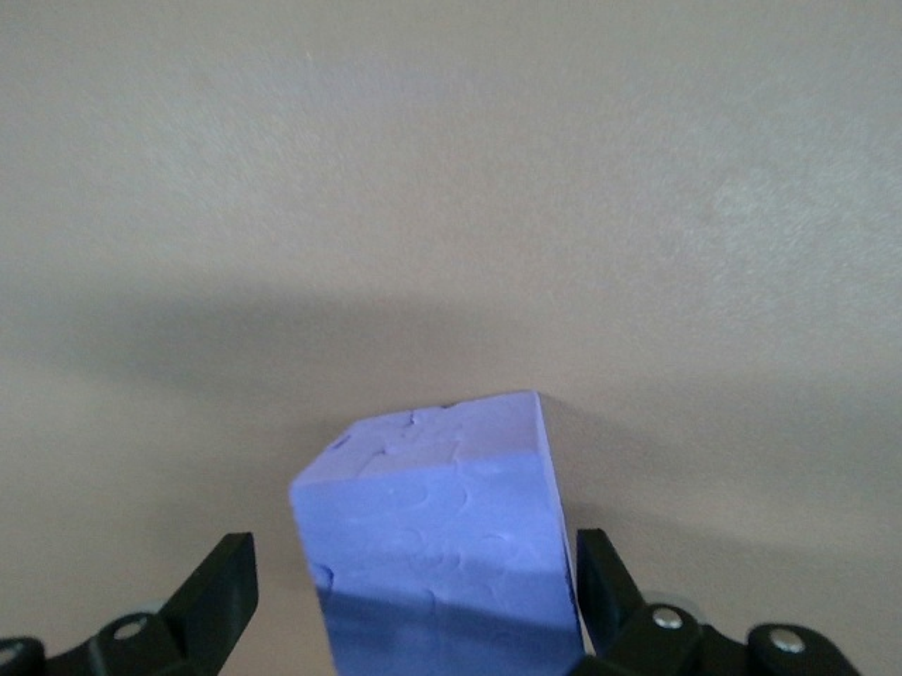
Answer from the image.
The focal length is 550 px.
Input: camera view, up or down, to get the fingers pointed at the purple block
Output: Up
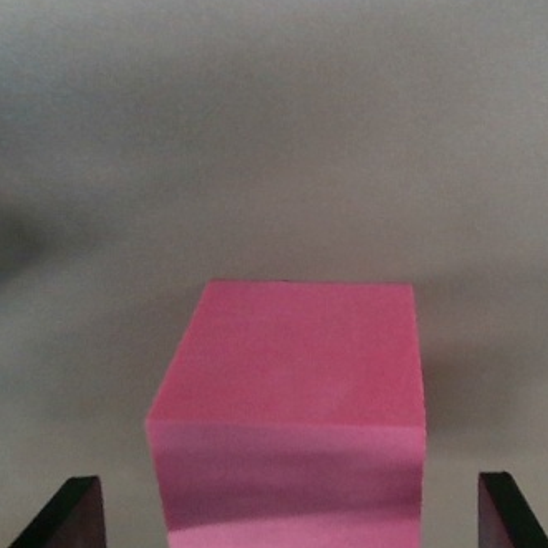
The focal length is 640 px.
Input: camera view, up or down, to get the fingers pointed at the pink block
Output: Up
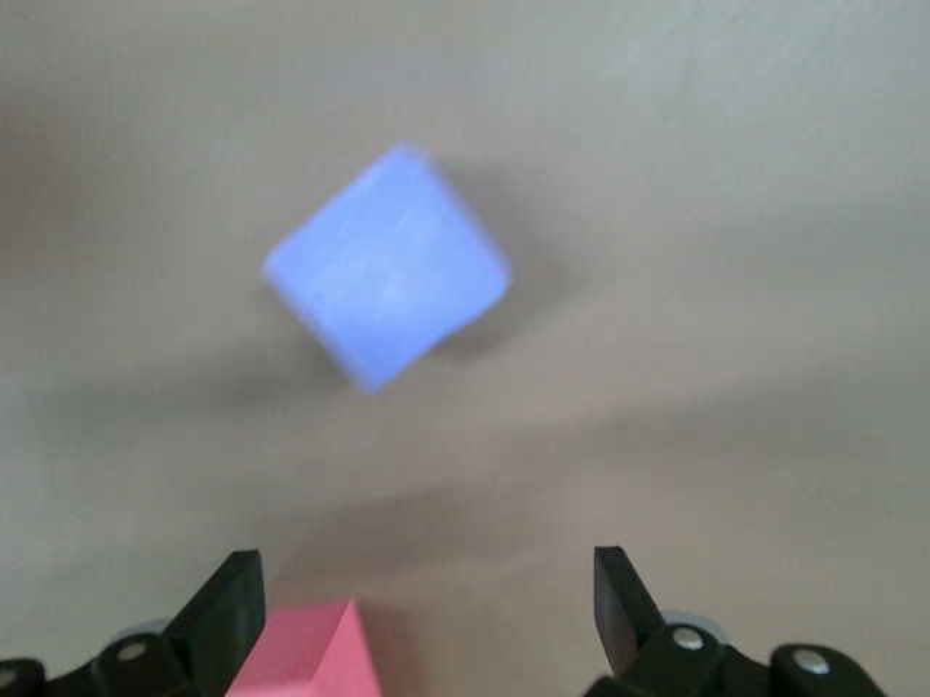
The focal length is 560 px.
Input: camera view, up or down, to get the fingers pointed at the light blue cube
Output: Up
